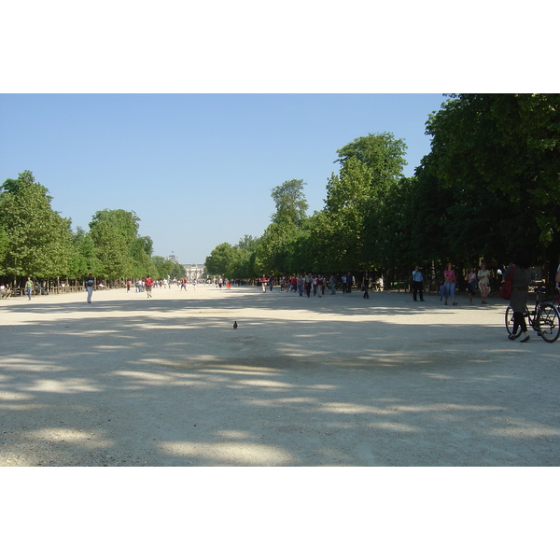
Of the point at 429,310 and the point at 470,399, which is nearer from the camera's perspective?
the point at 470,399

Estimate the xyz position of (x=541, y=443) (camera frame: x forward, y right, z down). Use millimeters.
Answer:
(4883, 2278, 1425)

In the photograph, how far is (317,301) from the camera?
33.4m

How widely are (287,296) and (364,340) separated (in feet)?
109

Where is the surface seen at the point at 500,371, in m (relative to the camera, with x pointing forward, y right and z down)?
(8.37, 3.29, 1.37)

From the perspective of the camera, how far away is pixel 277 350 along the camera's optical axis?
1095 cm

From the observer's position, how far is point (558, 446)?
4.80 meters

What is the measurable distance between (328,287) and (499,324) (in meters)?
50.3

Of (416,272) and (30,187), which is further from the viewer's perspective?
(30,187)

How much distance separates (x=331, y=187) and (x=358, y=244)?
677 centimetres

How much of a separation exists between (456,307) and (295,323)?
990 centimetres

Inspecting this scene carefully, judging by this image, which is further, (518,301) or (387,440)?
(518,301)

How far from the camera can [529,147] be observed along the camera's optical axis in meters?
19.2

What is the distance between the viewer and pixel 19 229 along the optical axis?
57.2 m

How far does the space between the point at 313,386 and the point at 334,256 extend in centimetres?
4499

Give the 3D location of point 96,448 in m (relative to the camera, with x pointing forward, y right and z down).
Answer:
(4.84, -1.58, 1.45)

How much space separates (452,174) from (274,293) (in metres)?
34.3

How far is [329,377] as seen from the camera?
8.09 metres

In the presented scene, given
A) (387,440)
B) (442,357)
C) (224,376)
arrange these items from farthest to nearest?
(442,357), (224,376), (387,440)

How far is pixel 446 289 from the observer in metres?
25.6

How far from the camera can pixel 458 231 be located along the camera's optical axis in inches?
1177

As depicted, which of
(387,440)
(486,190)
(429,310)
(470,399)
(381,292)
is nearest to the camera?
(387,440)

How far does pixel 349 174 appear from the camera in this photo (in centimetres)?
5316
